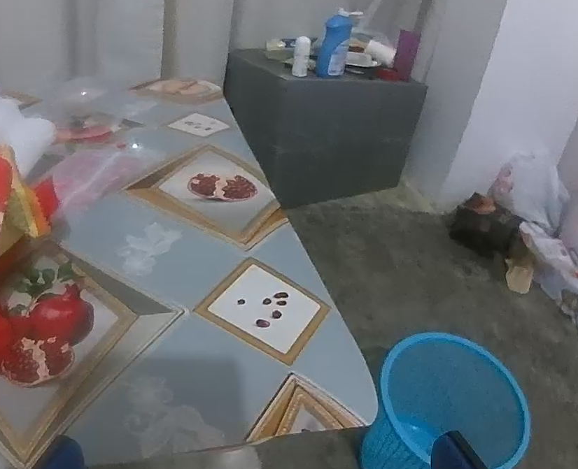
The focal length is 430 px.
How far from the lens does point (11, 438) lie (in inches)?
6.85

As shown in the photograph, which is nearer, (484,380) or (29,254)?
(29,254)

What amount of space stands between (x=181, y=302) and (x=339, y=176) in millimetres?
1184

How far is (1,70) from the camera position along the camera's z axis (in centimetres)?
103.5

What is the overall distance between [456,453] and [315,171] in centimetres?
127.0

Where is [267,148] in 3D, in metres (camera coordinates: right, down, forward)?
(-0.058, -0.247, 1.221)

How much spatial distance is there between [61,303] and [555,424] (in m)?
1.003

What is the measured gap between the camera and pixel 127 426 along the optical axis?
193mm

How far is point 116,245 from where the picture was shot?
0.300 m

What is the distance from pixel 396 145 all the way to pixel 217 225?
126.2 cm

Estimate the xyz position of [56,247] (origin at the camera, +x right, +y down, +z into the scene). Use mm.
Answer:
(-172, 3, 290)

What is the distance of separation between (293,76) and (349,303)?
60.3 cm

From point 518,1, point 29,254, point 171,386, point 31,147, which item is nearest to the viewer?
point 171,386

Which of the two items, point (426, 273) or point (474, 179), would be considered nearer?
point (426, 273)

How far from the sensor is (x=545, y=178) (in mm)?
1413

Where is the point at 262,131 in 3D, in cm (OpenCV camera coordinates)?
(-7.3, -29.7, 122.1)

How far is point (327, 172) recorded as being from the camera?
4.475ft

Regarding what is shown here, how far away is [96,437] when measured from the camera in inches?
7.27

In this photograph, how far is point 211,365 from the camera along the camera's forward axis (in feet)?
0.761

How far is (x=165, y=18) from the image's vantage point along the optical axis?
44.30 inches

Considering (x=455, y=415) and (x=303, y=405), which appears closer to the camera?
(x=303, y=405)

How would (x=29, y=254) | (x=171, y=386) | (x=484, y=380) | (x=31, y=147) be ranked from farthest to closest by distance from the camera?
(x=484, y=380) > (x=31, y=147) > (x=29, y=254) > (x=171, y=386)

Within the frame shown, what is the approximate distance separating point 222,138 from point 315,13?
1.135 meters
